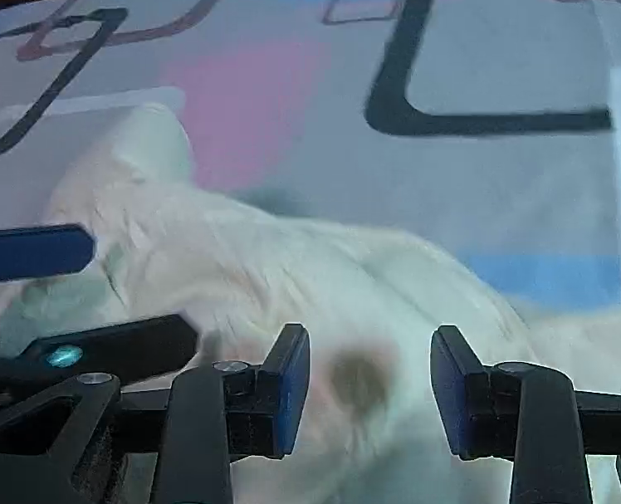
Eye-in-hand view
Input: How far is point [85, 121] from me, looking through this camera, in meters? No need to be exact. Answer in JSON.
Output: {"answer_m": 0.50}
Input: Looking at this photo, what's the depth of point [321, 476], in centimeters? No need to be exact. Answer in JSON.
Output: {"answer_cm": 15}
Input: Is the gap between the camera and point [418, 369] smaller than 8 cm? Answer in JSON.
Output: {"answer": false}
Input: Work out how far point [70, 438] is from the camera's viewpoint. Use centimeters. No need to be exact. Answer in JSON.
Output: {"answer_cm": 8}
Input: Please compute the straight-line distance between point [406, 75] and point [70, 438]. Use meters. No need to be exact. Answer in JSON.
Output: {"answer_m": 0.40}
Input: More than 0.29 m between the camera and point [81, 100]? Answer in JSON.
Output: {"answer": true}
